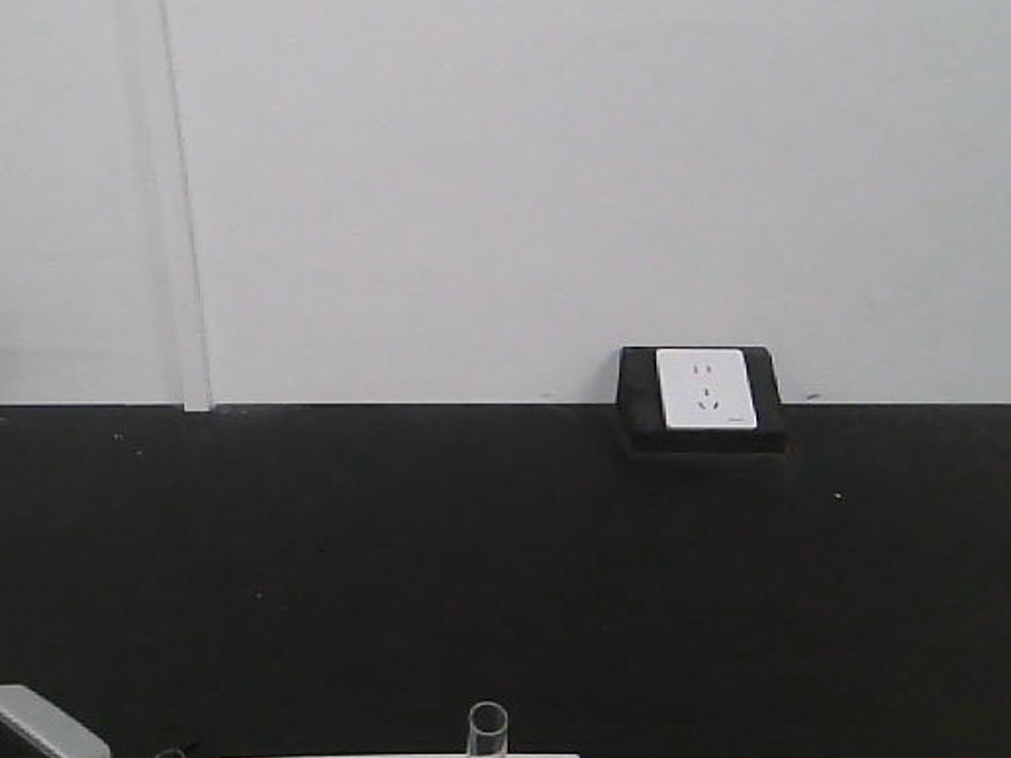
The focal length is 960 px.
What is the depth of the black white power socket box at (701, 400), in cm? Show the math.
Endpoints: (701, 347), (701, 453)
True size ≈ 10.6 cm
Apparent size = 453 − 347 = 106 px
Distance = focal length × true size ÷ apparent size = 960 × 10.6 ÷ 106 = 96.0 cm
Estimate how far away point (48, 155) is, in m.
0.903
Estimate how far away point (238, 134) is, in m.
0.885
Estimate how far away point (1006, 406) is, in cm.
99.6
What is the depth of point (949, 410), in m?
0.996
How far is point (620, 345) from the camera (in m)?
0.974
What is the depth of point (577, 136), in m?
0.886
